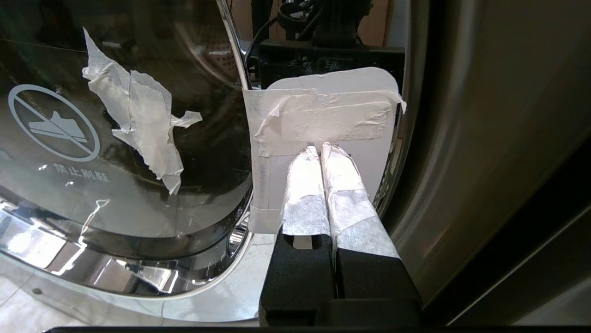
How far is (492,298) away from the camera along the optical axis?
0.533 ft

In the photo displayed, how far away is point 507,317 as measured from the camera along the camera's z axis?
0.157 metres
